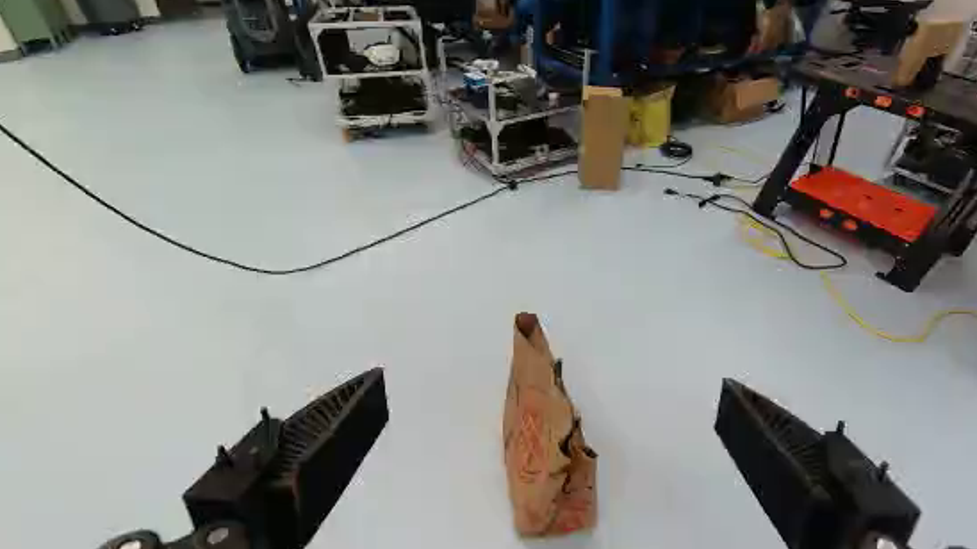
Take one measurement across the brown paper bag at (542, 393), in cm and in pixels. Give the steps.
Actual size ≈ 45.7 cm
Endpoints: (534, 315), (559, 534)
Size in pixels = √((559 − 534)² + (534 − 315)²) = 220 px
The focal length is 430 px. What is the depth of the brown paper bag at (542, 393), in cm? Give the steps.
Distance = focal length × actual size ÷ size in pixels = 430 × 45.7 ÷ 220 = 89.3 cm
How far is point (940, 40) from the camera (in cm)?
138.7
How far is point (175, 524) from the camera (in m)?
0.927
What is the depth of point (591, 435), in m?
1.103
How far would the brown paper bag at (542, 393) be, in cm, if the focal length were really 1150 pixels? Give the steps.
Distance = focal length × actual size ÷ size in pixels = 1150 × 45.7 ÷ 220 = 238.9 cm
